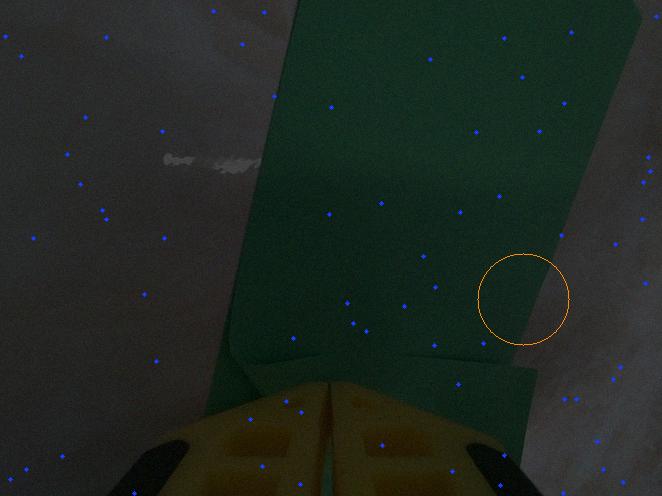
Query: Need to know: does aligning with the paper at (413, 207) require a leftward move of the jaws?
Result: no
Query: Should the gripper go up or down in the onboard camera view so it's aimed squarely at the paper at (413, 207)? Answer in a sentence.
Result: Seen from the hand camera, aiming at the paper at (413, 207) calls for a shift up.
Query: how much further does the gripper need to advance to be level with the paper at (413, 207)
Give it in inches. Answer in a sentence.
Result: Looking down the gripper's axis, the fingertips are behind the paper at (413, 207) by 0.7 in.
